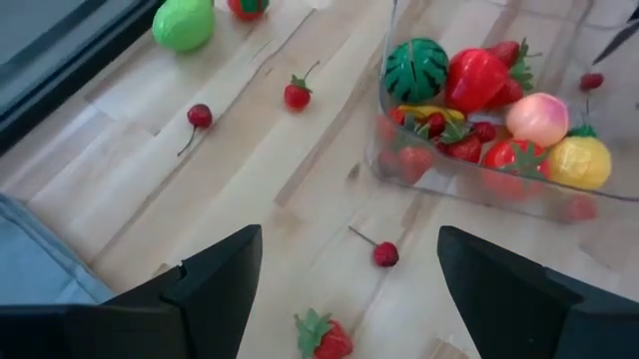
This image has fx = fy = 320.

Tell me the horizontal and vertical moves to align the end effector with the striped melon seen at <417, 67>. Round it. 7 centimetres to the right; 5 centimetres up
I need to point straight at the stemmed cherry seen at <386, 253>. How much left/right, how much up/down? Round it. 4 centimetres to the right; 9 centimetres down
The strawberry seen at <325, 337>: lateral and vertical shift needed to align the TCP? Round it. 1 centimetre to the left; 14 centimetres down
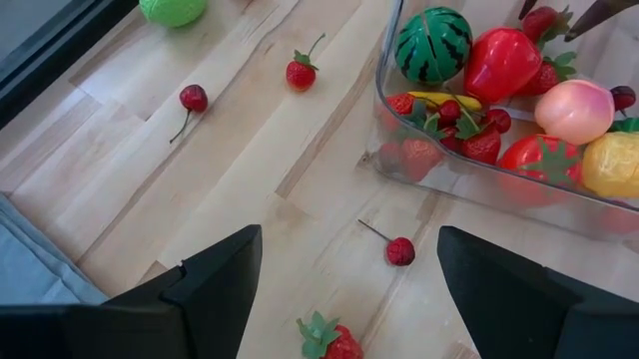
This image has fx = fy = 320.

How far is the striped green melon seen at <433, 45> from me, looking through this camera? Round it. 25 centimetres
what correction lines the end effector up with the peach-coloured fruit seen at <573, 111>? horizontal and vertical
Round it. 19 centimetres to the right; 2 centimetres up
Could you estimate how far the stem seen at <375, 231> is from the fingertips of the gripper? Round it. 16 centimetres
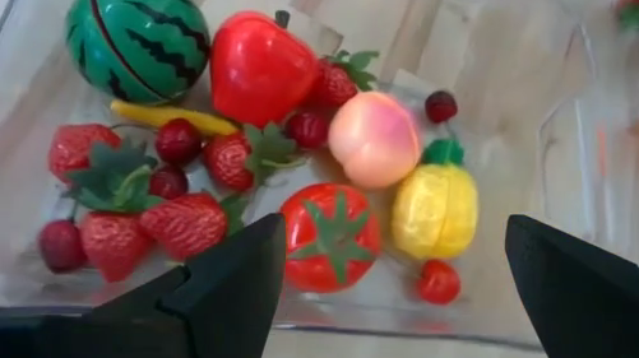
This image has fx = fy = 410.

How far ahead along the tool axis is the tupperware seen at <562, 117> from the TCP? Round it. 23 centimetres
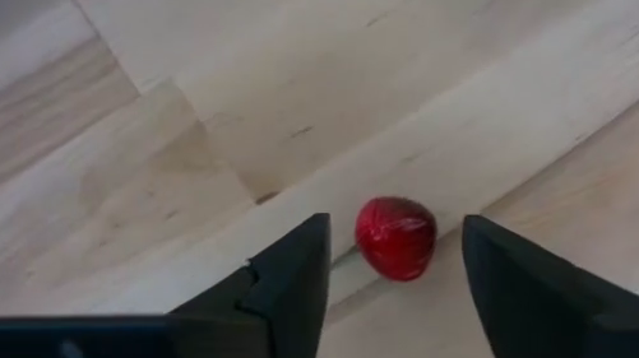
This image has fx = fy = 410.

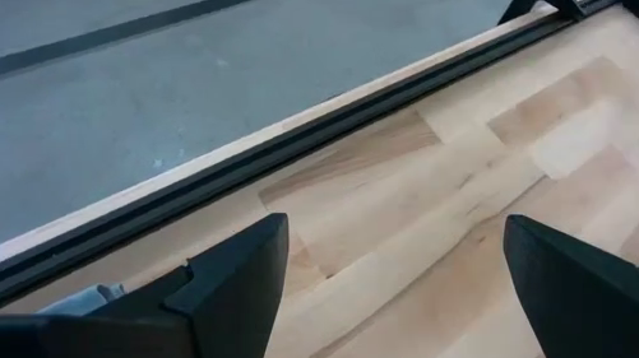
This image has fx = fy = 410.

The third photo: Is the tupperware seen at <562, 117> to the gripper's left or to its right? Right
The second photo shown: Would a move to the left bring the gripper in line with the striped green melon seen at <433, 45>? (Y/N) N
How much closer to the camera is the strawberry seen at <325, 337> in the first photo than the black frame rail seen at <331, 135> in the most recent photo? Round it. 12 centimetres
